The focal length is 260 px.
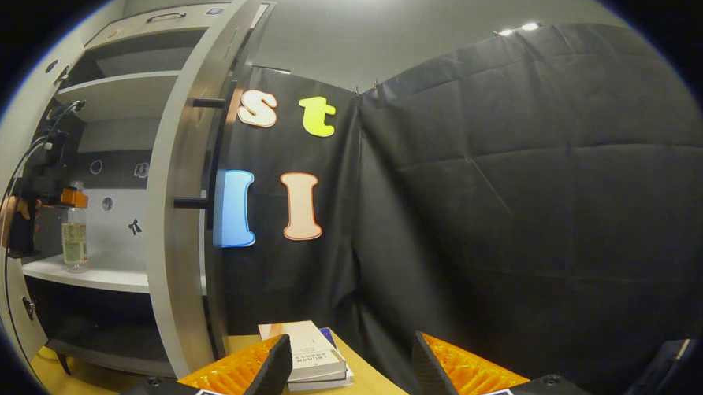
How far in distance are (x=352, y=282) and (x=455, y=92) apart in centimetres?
100.9

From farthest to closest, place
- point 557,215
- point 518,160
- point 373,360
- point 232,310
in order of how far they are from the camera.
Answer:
point 373,360 > point 232,310 > point 518,160 > point 557,215

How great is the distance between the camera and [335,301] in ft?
3.40

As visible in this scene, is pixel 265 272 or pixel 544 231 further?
pixel 265 272

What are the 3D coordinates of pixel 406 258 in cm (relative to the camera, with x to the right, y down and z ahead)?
(21.0, 26.0, 90.9)

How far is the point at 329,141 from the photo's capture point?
1.20m

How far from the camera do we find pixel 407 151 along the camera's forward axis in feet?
3.28

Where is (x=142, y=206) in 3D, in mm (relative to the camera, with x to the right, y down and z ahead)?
(-566, 1, 504)

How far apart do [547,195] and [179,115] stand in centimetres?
77.3

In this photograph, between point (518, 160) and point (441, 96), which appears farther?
point (441, 96)

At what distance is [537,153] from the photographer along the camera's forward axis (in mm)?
572

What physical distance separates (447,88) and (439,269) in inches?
31.19

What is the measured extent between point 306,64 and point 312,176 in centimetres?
85.6

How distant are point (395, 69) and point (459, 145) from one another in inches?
37.18

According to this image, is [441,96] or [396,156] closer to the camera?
[441,96]

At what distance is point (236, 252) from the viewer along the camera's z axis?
80.3cm

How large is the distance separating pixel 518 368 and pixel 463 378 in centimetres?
77.1

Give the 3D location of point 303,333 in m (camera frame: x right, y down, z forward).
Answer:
(-0.142, 0.446, 0.620)

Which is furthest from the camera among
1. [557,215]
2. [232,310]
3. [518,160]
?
[232,310]

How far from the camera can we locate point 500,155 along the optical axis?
2.211 ft

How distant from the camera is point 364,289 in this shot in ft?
3.41

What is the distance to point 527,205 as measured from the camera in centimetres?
58.5

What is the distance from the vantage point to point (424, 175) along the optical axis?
0.91 metres
